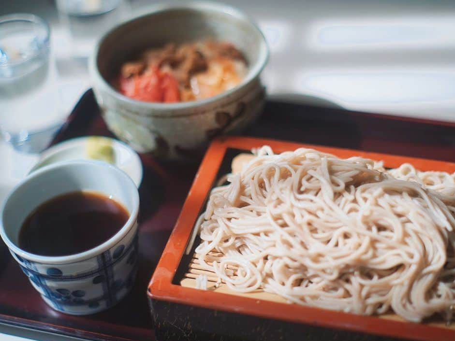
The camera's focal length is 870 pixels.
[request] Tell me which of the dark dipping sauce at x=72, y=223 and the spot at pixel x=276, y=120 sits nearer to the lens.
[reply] the dark dipping sauce at x=72, y=223
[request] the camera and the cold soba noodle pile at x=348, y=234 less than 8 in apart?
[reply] no
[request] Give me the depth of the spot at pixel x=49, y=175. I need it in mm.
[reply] approx. 539 mm
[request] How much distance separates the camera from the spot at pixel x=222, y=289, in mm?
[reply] approx. 486 mm
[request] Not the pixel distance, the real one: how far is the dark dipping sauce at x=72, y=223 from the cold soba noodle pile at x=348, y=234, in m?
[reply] approx. 0.170 m
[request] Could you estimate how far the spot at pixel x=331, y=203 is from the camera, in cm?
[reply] approx. 49.9 cm
